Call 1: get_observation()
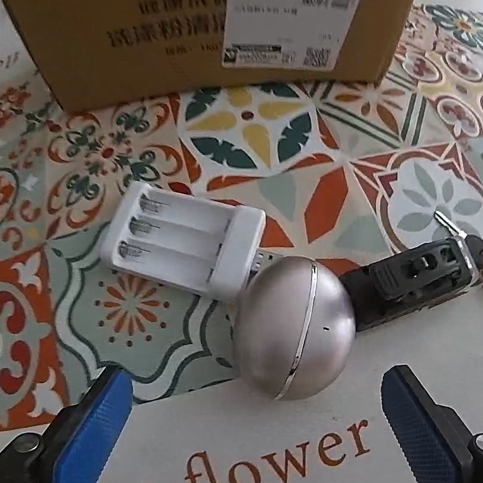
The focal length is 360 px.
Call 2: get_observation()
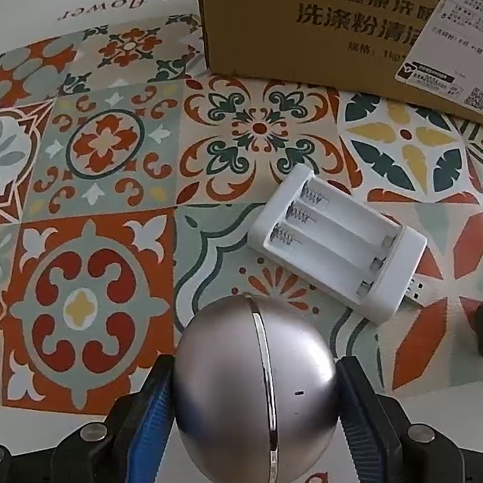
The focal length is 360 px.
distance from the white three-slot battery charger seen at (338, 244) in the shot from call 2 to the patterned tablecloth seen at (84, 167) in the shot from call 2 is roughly 148 mm
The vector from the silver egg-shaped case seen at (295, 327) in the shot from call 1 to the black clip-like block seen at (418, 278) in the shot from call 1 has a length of 54 mm.
